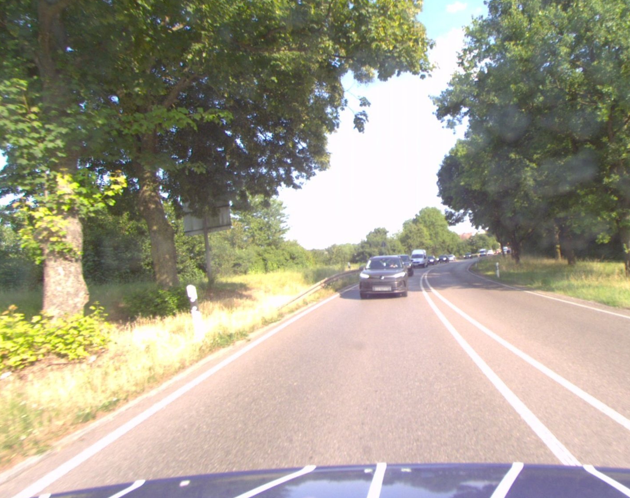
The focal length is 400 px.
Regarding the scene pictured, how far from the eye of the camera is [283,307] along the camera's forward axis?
43.2 ft

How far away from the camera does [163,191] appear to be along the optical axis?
13.2m

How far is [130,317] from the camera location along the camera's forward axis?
1047 cm

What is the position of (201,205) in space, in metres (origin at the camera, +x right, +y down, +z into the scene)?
(-4.13, -1.62, 16.40)

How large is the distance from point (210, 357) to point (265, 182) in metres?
5.71

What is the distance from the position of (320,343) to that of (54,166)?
5171mm

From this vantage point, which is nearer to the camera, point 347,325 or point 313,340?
point 313,340

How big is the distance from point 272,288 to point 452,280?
11590 mm

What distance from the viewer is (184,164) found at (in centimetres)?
1467

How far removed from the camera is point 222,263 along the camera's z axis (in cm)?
3417

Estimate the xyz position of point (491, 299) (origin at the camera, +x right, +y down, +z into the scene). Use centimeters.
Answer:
(630, 181, 1341)

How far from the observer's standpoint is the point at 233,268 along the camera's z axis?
121ft

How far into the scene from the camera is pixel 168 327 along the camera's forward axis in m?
9.29

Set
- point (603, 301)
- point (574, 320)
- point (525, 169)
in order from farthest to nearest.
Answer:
point (525, 169) > point (603, 301) > point (574, 320)

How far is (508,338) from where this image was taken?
23.9 ft

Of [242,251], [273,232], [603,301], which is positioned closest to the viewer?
[603,301]

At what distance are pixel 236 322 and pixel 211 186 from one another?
25.6 feet

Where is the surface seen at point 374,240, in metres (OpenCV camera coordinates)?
(11.87, -1.66, 76.33)

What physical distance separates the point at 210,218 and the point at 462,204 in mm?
22675

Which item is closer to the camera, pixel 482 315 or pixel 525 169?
pixel 482 315

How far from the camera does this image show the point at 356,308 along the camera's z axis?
13.3 meters

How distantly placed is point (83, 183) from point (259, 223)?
33.9 m
